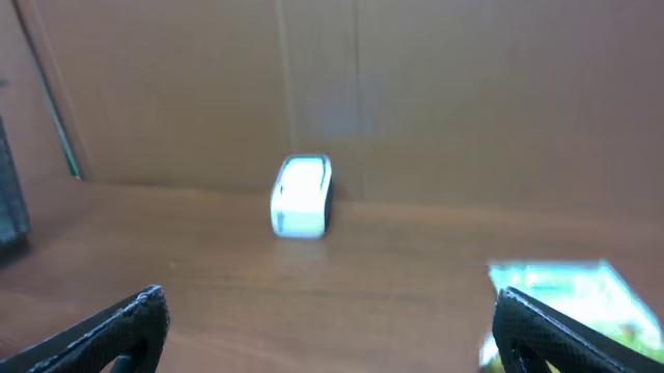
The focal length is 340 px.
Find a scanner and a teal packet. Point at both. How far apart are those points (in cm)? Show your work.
Scanner: pixel (302, 195), depth: about 54.5 cm
Teal packet: pixel (565, 295), depth: about 34.2 cm
Gap across the image: about 30.2 cm
Depth gap = 54.5 - 34.2 = 20.3 cm
Total distance = sqrt(gap across the image^2 + depth gap^2) = sqrt(30.2^2 + 20.3^2) = 36.4 cm
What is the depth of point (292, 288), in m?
0.43
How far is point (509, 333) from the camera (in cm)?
8.8
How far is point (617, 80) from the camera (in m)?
0.47
